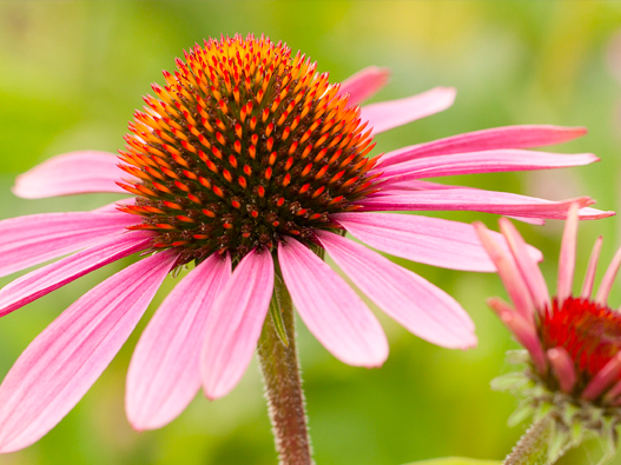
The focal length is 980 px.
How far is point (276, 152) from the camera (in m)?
0.14
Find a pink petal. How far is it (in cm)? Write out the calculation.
Position in the image: (473, 203)
Edge pixels: (359, 203), (612, 212)
Apparent size = √((612 - 359)² + (212 - 203)²) = 253 px
Real size ≈ 3.4 cm
Distance from the camera = focal length · real size / apparent size = 980 · 3.4 / 253 = 13.2 cm
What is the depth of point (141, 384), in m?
0.11
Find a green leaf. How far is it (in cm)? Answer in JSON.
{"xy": [278, 316], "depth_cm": 12.6}
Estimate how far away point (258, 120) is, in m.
0.14
